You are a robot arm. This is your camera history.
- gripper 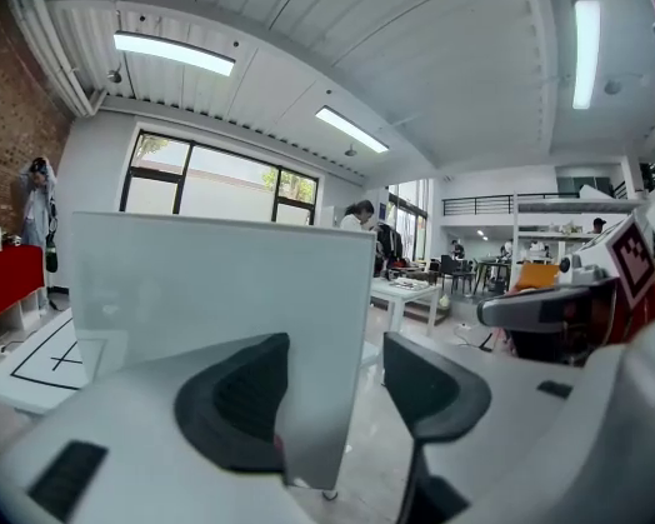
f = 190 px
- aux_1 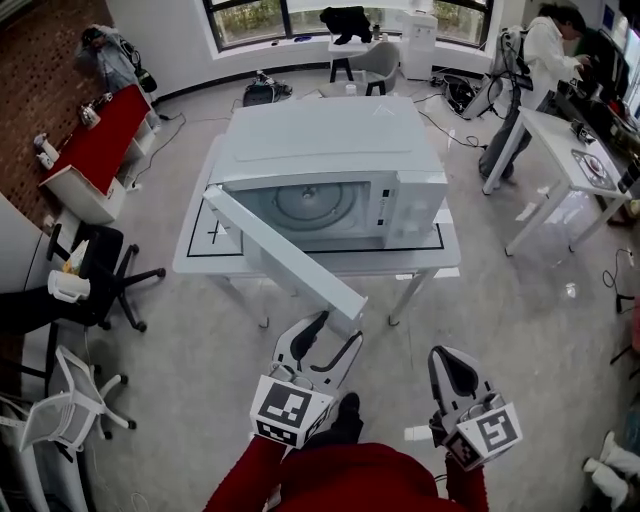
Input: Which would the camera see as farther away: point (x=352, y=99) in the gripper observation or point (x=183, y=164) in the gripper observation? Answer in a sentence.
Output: Point (x=183, y=164) in the gripper observation is the farther one.
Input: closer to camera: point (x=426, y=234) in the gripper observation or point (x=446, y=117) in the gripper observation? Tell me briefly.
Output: Looks like point (x=446, y=117) in the gripper observation.
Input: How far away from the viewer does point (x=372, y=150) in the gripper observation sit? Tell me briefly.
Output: Maybe 3.02m.
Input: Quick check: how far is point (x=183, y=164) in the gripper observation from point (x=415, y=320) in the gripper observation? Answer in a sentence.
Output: I get 4.36m.
